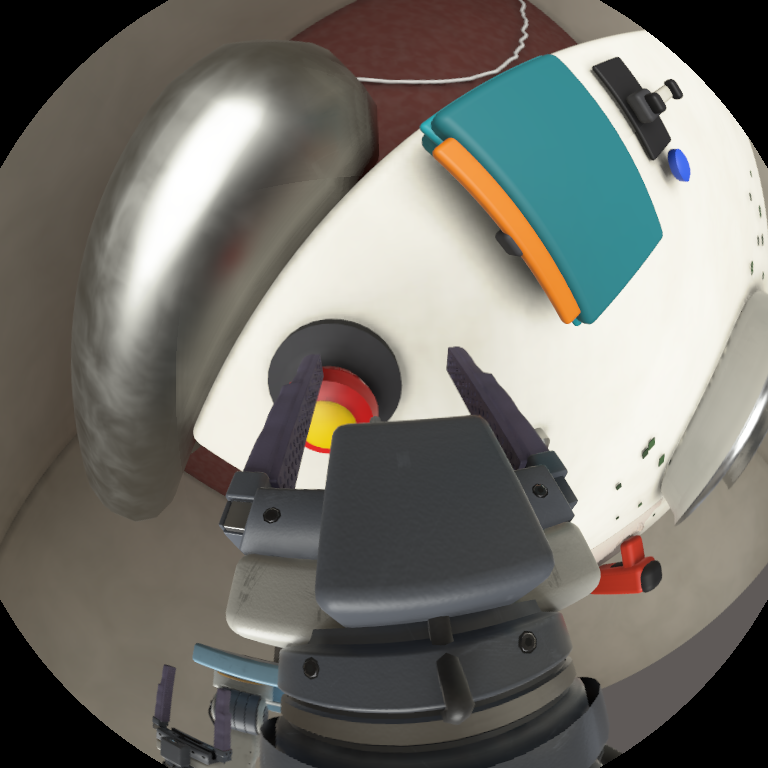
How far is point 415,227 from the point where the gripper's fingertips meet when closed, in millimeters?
107

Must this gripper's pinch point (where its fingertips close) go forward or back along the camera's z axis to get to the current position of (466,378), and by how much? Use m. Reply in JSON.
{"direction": "back", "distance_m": 0.034}

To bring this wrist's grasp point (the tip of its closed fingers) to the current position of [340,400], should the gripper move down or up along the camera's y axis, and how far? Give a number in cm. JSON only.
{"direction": "down", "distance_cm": 2.5}

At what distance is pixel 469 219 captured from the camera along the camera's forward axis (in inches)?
6.83

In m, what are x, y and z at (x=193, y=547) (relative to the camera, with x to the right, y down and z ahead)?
(-1.085, 0.931, 1.031)

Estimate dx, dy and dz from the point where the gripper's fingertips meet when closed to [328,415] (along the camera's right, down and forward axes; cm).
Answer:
(-3.8, 3.5, 0.7)

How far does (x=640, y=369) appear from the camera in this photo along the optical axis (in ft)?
0.841

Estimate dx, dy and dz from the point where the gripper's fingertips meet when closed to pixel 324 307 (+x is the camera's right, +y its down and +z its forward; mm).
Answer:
(-49, -48, 37)

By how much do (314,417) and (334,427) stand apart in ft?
0.052

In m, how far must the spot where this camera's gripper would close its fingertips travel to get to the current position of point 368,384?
0.045

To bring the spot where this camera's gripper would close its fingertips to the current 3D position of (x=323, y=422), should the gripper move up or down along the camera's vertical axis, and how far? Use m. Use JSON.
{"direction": "down", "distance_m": 0.041}

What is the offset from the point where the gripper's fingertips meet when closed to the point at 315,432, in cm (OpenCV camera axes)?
(-4.9, 4.9, 1.4)

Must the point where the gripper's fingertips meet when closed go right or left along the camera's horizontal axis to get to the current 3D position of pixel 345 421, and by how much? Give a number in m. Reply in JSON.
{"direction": "left", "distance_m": 0.027}

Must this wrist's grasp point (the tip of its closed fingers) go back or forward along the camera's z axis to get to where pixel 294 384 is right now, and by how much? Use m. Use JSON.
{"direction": "back", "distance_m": 0.040}

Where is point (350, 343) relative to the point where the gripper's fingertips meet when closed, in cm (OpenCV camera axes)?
(-2.6, -1.7, 3.1)

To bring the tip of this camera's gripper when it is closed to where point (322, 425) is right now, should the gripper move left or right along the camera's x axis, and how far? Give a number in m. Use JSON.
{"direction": "left", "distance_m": 0.043}

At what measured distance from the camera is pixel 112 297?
130 mm

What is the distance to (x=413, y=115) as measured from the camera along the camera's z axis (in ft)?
1.840

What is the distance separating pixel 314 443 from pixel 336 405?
0.039 meters

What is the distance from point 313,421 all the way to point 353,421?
0.091 feet
